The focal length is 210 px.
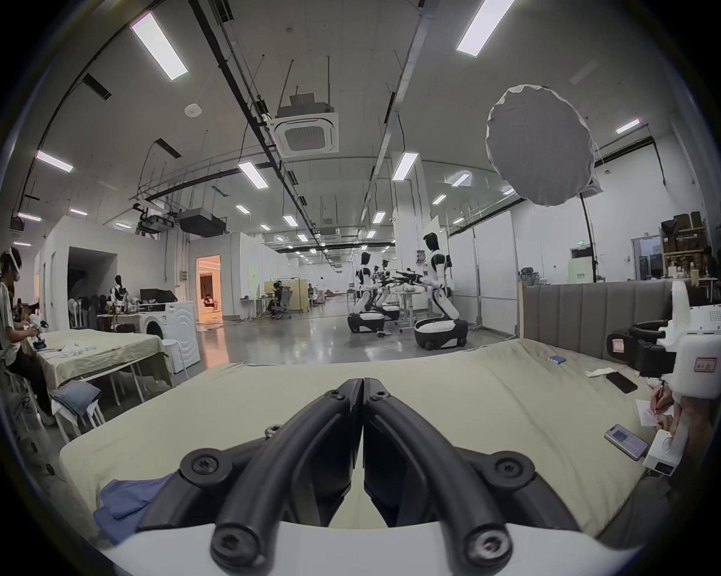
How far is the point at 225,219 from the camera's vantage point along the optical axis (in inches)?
260.66

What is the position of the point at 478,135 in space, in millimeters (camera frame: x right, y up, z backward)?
(3545, 4641, -4701)

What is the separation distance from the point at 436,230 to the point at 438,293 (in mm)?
1627

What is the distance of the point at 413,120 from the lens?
14.506 ft

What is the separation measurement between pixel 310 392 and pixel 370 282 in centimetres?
339.6

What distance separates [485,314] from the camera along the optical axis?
10.529ft

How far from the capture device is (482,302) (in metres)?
3.288

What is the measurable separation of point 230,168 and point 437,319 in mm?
7176

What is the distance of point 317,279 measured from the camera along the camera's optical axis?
8.346 meters

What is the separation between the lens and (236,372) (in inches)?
37.99

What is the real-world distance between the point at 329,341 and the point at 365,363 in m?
2.642

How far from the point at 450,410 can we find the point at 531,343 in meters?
0.860

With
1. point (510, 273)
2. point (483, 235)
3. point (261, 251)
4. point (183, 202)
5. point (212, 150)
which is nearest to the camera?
point (510, 273)

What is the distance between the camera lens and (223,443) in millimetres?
404

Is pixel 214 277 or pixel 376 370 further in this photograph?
pixel 214 277

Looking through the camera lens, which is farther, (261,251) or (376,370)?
(261,251)

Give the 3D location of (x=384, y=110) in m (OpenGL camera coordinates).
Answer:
(0.587, 4.454, -4.076)

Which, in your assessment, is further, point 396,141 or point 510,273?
point 396,141

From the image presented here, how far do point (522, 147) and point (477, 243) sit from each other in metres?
2.558

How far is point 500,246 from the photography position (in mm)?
2664

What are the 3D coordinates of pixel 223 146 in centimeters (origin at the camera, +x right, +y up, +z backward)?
(-383.1, 401.4, -426.0)

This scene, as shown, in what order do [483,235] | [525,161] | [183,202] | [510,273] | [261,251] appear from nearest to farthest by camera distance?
[525,161] → [510,273] → [483,235] → [183,202] → [261,251]

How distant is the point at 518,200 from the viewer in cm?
633.7
